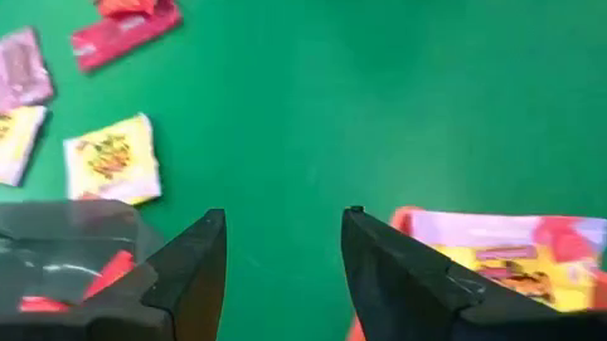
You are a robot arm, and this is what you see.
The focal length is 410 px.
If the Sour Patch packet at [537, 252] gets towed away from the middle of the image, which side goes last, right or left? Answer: left
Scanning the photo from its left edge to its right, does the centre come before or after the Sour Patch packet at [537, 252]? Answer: before
